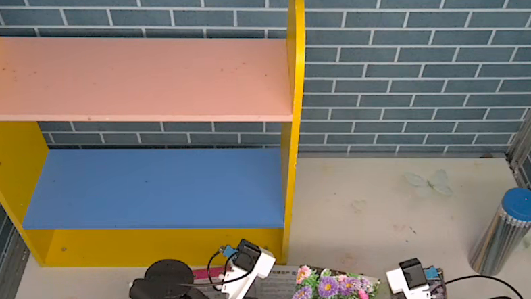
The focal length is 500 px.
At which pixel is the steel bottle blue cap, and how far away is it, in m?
(509, 224), 0.901 m
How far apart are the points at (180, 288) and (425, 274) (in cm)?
31.2
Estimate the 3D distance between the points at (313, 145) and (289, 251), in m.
0.331
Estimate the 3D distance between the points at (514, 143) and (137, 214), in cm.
93.7
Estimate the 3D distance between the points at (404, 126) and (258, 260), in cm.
72.3
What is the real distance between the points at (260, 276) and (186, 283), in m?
0.101
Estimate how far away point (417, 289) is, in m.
0.636
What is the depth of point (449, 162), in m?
1.243
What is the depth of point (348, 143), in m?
1.250
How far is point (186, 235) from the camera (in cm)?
108.0
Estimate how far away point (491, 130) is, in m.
1.231
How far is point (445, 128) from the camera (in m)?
1.221
